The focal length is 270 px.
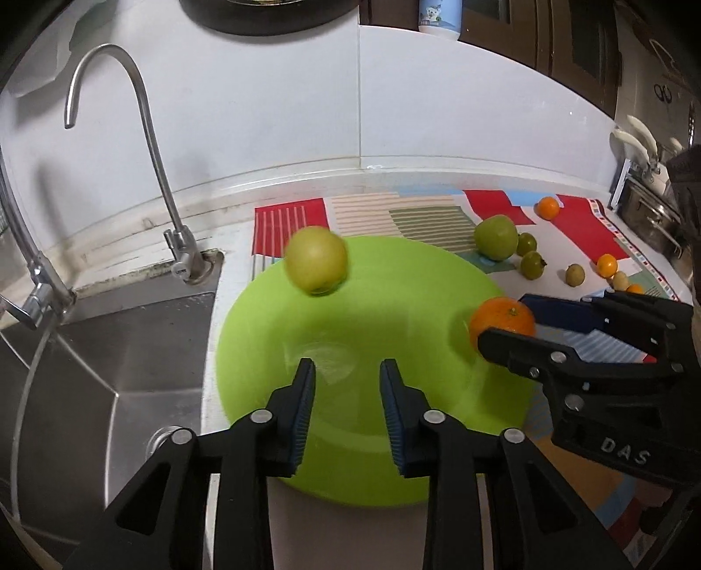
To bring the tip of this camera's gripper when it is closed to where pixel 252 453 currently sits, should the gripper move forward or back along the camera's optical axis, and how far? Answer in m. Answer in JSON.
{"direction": "back", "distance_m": 0.072}

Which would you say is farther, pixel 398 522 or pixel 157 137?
pixel 157 137

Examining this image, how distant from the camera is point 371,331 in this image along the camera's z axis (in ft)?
0.643

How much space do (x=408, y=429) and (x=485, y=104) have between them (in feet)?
1.407

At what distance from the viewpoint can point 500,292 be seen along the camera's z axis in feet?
0.653

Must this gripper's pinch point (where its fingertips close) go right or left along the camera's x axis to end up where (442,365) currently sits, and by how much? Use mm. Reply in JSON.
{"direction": "right", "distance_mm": 65}

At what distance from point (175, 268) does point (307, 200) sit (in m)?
0.184

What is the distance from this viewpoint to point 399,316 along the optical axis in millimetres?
205

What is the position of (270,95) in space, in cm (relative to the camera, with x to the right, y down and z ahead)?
(-9.1, -23.8, 24.1)

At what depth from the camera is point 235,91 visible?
22.5cm

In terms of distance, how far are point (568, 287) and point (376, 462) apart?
0.916ft

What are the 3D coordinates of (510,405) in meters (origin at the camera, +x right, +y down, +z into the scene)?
(0.100, 0.066, 0.134)

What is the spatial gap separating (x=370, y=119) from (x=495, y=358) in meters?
0.312

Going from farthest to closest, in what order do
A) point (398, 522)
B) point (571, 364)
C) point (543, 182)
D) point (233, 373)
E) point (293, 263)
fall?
point (543, 182) → point (293, 263) → point (233, 373) → point (398, 522) → point (571, 364)

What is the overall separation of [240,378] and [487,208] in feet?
1.230

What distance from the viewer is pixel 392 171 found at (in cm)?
33.5

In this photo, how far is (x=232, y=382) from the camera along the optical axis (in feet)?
0.497

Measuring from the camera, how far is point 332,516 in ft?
0.354

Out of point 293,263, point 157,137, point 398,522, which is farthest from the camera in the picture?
point 157,137

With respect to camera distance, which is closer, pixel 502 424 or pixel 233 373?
pixel 502 424

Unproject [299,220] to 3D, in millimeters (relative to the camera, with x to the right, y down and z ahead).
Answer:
(-57, -92, 306)

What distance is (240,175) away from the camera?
1.001 feet

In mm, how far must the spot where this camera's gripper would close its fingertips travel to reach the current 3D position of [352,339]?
61

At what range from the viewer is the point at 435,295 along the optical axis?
0.706 feet

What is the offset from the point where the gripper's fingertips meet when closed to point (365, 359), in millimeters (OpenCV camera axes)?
(12, 7, 49)

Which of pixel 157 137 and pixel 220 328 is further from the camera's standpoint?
pixel 157 137

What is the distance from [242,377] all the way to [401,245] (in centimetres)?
17.8
